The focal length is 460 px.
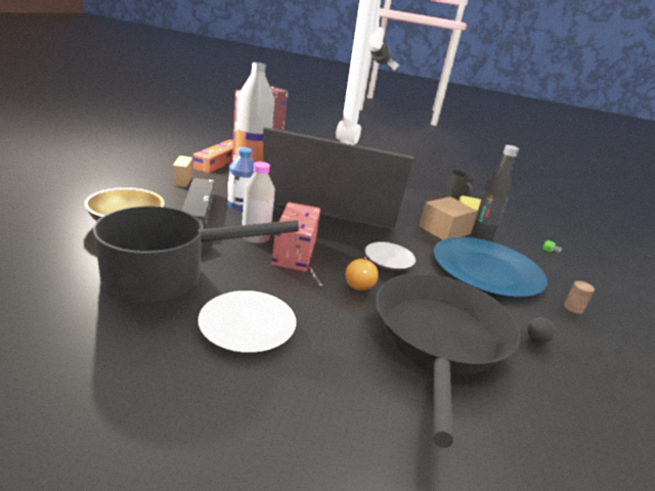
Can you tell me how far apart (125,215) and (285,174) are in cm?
38.6

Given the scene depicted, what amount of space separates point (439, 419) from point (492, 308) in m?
0.348

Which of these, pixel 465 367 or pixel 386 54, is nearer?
pixel 465 367

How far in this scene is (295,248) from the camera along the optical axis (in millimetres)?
882

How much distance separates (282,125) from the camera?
1.398 meters

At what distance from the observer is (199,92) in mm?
2128

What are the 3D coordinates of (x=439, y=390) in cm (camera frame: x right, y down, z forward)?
(14.3, 18.5, 59.0)

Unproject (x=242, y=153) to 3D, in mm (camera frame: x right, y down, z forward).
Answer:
(-195, -209, 1052)

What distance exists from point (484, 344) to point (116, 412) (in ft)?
1.860

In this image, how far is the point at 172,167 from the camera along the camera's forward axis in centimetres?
127.6

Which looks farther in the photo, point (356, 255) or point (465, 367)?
point (356, 255)

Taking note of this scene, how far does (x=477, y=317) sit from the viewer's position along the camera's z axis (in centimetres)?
83.8

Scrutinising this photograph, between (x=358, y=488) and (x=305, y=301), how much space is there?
1.160 feet

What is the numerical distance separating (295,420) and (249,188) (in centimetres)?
49.2

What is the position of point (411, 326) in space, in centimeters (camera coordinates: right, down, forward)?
(14.5, 14.0, 79.0)

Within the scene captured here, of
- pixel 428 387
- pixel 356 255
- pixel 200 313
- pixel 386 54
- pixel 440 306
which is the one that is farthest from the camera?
pixel 386 54

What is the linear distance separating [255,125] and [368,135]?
867 mm

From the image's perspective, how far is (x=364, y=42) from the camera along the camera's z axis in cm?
129.2

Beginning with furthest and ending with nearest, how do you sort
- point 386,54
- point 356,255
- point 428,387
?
point 386,54, point 356,255, point 428,387

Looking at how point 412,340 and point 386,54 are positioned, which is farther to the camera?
point 386,54

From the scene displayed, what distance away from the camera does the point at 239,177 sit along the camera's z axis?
41.77 inches

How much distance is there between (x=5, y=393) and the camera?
1.829 ft

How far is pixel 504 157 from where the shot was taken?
42.88 inches
